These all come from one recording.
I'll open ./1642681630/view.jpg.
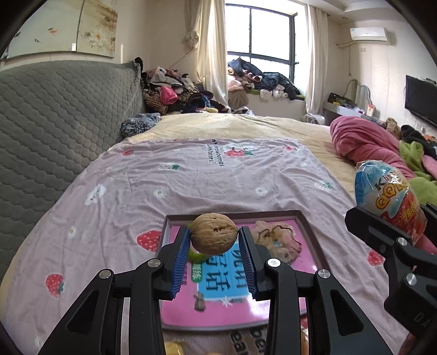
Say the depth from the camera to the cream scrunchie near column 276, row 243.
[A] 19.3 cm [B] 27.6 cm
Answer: B
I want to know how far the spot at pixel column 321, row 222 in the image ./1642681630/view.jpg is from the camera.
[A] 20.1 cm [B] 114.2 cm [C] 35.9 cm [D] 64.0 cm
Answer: C
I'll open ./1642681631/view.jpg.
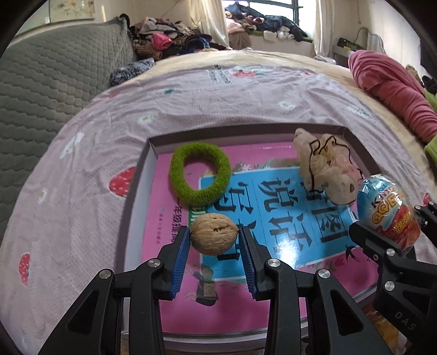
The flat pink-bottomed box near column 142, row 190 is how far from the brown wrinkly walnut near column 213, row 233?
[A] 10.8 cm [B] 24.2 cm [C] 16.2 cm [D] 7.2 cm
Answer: A
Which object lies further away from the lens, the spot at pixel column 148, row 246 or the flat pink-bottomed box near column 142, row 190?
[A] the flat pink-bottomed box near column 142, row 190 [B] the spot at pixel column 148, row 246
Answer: A
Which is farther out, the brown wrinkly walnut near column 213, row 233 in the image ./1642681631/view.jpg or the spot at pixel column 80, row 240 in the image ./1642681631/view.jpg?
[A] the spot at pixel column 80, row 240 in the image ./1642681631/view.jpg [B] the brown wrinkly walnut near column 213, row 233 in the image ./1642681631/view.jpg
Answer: A
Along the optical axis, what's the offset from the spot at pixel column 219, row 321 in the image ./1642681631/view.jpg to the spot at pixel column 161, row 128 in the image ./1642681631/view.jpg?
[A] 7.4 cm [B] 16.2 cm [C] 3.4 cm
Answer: B
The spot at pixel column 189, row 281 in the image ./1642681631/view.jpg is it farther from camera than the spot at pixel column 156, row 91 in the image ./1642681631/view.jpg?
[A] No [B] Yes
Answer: A
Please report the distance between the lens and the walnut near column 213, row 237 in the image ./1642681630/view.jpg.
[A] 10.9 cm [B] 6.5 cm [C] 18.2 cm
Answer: A
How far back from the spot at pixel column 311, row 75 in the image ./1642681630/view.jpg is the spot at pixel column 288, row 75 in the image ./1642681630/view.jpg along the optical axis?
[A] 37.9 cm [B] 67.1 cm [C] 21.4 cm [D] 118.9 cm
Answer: B
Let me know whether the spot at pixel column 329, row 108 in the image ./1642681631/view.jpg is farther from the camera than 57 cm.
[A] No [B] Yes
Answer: A
